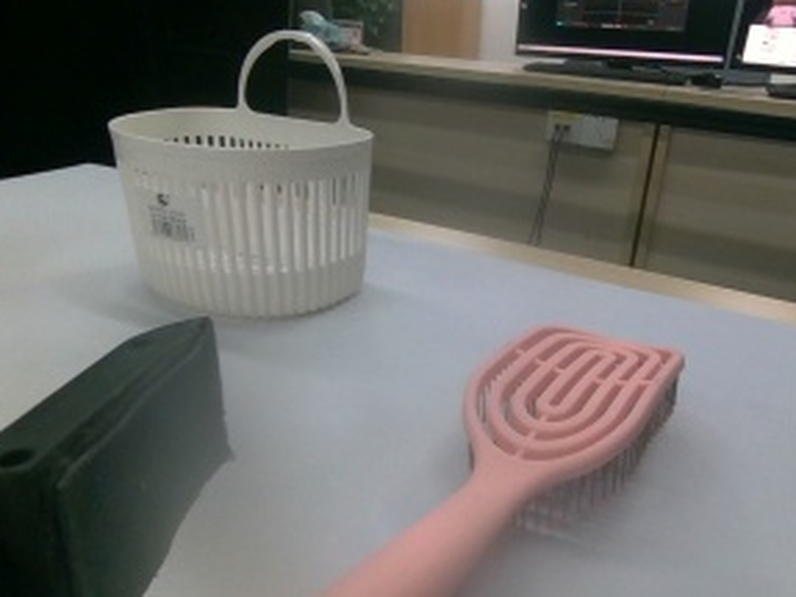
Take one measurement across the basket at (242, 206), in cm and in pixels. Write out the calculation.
Real span ≈ 14.1 cm
Edges: (129, 209), (369, 155)
Span in the image = sqrt((369 - 129)^2 + (209 - 155)^2) = 246 px
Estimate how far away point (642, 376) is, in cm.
24.5
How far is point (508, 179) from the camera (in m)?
1.58
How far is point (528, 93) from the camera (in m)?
1.48
